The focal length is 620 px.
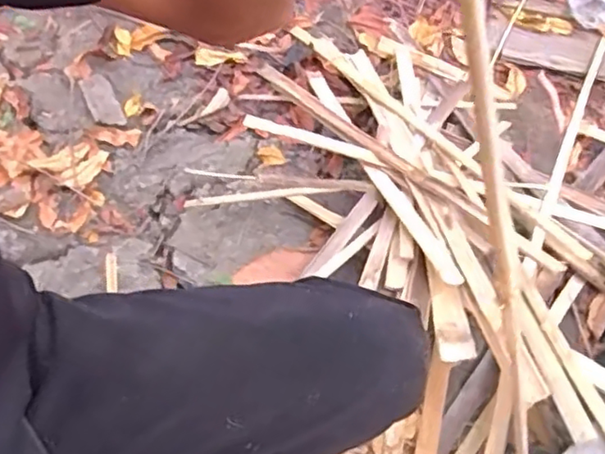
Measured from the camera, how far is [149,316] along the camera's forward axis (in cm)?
46.8

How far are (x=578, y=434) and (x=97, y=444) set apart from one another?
400 millimetres

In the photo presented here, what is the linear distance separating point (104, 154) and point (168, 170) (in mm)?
112

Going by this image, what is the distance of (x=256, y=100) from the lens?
1.06 m

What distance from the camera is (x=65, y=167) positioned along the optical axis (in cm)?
99.8

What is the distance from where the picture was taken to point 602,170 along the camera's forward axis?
0.99 meters

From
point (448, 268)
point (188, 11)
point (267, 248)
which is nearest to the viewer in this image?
point (188, 11)

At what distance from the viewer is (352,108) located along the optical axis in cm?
102.4

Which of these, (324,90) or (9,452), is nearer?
(9,452)

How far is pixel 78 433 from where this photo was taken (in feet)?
1.46

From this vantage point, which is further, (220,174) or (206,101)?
(206,101)

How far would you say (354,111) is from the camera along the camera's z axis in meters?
1.02

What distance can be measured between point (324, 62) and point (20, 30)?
1.812ft

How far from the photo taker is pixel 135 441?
442 millimetres

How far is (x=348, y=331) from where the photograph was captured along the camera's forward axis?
0.44 metres

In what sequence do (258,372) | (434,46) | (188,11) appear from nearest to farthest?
(188,11)
(258,372)
(434,46)

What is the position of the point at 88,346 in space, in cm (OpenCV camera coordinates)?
(-15.0, 8.4, 46.1)

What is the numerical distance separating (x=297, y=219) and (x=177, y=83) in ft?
1.17

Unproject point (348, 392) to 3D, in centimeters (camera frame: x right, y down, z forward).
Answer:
(3.3, 11.4, 42.8)

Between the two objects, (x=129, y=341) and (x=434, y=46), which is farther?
(x=434, y=46)

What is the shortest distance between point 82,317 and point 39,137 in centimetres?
66.1

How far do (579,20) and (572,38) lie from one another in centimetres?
4.3

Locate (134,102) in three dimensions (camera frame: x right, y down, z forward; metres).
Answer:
(-0.282, -0.212, 1.073)
